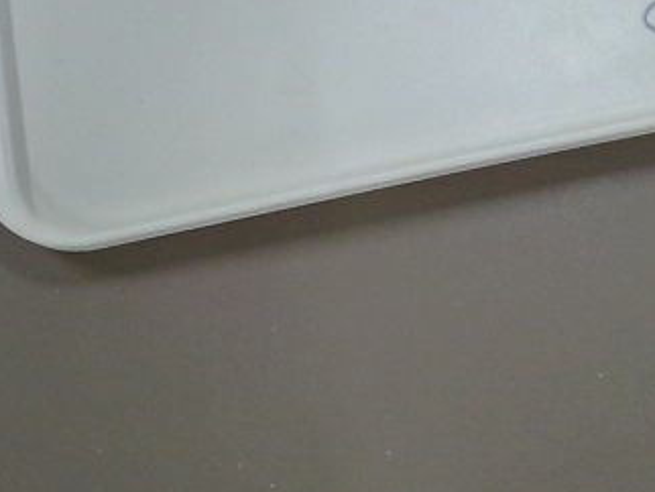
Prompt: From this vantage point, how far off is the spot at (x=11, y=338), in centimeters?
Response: 28.5

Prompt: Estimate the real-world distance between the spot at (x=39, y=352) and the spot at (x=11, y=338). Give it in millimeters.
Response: 11

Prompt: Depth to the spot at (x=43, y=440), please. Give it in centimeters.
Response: 27.4

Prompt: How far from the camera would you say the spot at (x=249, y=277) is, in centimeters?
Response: 29.0

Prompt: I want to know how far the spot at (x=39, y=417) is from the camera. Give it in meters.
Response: 0.276

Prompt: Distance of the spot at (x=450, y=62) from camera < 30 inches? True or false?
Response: True

